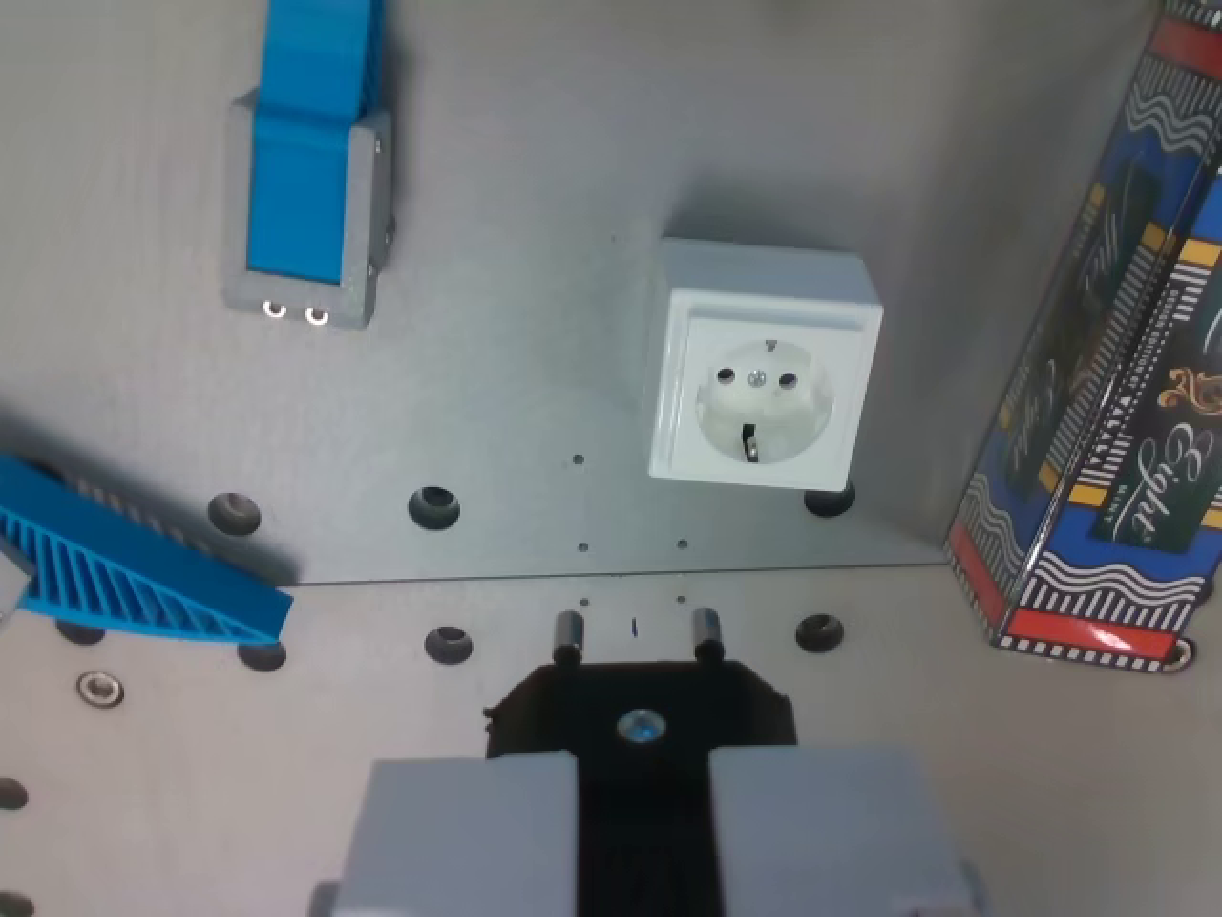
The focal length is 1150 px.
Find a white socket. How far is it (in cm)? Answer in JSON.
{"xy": [766, 333], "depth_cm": 32.5}
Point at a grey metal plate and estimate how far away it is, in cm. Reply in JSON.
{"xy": [923, 134], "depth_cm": 34.9}
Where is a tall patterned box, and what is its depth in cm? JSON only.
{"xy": [1083, 545], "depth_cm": 34.8}
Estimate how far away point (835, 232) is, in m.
0.36
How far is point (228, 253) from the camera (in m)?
0.32
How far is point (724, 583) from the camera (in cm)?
42.6
